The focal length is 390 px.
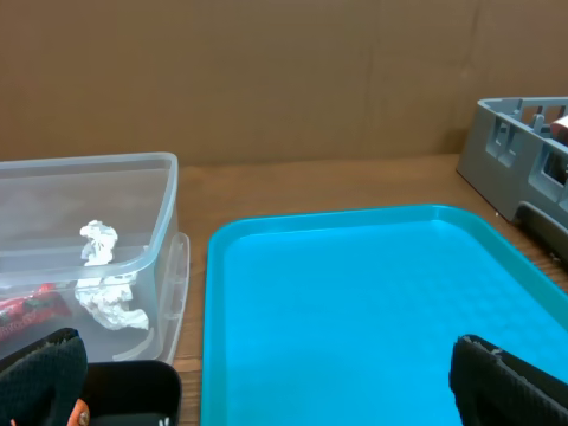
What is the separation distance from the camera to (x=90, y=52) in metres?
0.521

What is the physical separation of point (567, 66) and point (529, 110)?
0.115 m

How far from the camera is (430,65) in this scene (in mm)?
572

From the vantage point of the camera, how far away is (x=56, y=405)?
82mm

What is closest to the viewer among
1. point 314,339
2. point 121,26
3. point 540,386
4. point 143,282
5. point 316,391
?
point 540,386

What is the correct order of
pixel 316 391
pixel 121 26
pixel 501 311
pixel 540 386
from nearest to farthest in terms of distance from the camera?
pixel 540 386
pixel 316 391
pixel 501 311
pixel 121 26

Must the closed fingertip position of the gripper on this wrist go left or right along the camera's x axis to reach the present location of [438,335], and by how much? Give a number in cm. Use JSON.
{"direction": "right", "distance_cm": 12.8}

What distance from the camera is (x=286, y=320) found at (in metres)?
0.325

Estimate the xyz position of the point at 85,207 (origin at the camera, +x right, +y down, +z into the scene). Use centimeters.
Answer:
(-20.6, -0.5, 38.9)

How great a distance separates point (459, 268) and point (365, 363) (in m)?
0.159

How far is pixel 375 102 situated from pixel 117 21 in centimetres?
38.3

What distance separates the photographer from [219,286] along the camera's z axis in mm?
355

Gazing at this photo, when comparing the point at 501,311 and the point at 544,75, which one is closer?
the point at 501,311

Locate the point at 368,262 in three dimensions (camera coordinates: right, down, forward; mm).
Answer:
(85, 50, 393)

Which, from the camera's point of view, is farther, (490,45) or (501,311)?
(490,45)

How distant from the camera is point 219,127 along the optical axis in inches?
23.19

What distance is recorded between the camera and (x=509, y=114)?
557mm

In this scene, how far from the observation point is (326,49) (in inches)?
21.52

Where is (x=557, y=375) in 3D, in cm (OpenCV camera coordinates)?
(19.4, 11.6, 27.7)

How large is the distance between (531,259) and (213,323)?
326mm

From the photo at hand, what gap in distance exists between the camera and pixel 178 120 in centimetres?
57.8

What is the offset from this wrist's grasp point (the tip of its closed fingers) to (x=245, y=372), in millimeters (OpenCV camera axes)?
(-24, 83, 185)

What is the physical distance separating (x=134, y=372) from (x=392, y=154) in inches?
20.63

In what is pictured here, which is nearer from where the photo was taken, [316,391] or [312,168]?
[316,391]

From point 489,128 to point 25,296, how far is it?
53.0 cm

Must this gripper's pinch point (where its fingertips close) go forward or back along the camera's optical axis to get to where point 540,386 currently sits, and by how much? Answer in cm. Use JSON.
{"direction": "back", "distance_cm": 2.6}

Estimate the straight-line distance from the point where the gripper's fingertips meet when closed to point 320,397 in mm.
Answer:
195
